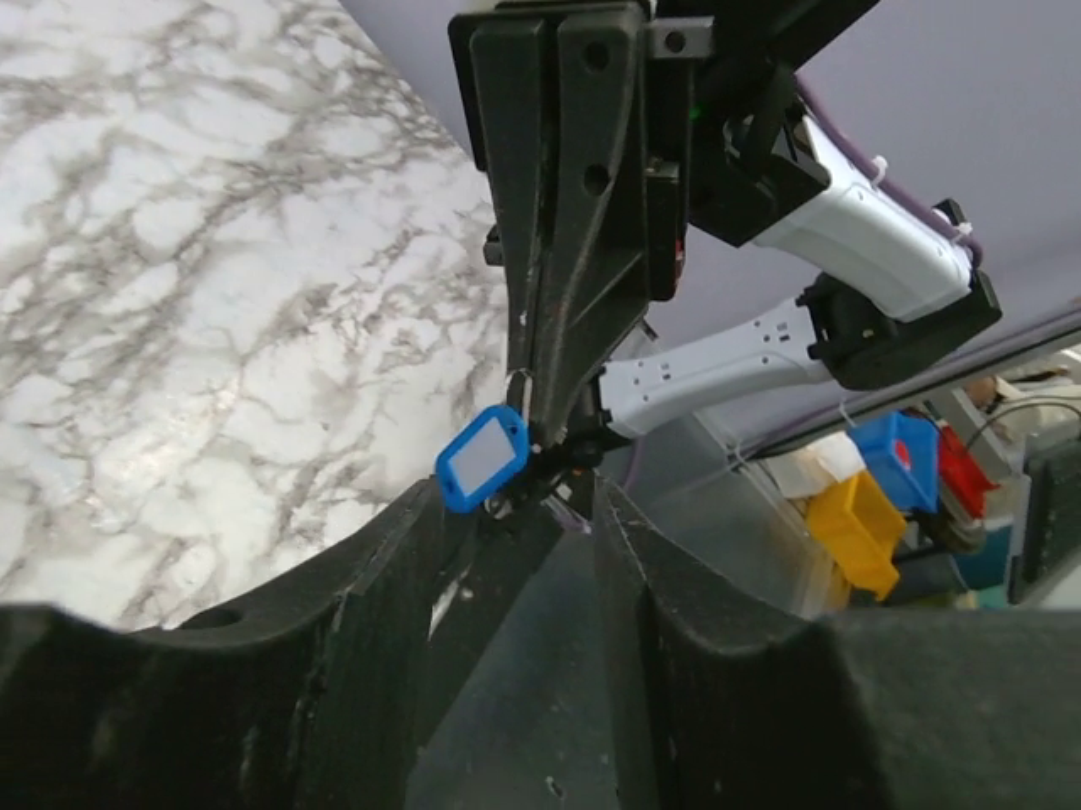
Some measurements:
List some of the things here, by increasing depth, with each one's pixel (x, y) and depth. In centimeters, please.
- yellow plastic bin: [853, 518]; 96.8 cm
- blue plastic bin: [899, 451]; 107.2 cm
- red plastic bin: [960, 473]; 133.9 cm

